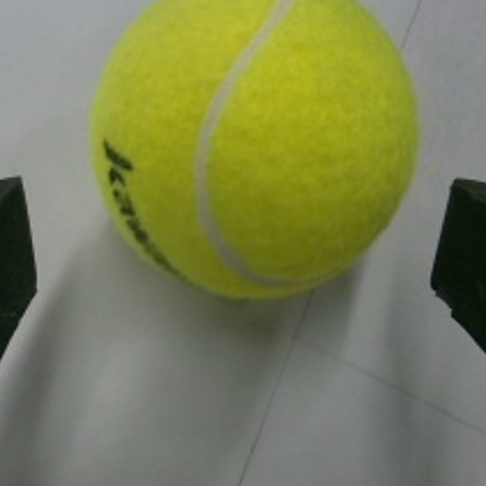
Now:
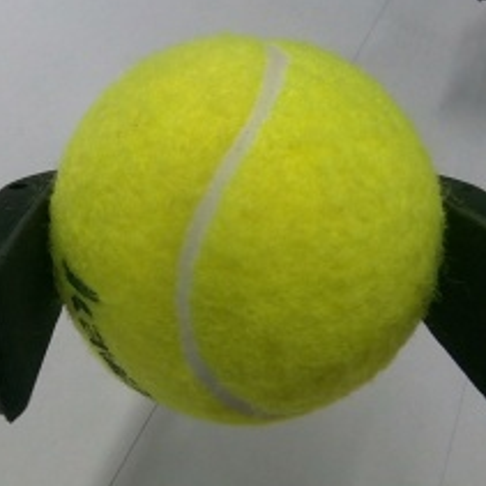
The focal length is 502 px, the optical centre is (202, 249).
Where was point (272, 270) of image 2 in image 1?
moved
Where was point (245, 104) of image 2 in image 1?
moved
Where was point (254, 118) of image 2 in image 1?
moved
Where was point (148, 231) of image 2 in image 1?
moved
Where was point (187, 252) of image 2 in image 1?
moved
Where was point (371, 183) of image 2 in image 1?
moved
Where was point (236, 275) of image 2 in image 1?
moved
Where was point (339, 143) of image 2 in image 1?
moved
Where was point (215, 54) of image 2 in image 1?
moved
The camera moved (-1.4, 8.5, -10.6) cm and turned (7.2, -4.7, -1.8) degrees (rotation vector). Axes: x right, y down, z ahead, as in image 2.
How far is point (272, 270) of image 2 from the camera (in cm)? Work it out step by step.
Same point in image 1: it moved, so can't triangulate
Depth ≈ 5.8 cm
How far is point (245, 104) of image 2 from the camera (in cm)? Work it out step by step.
Same point in image 1: it moved, so can't triangulate
Depth ≈ 5.9 cm
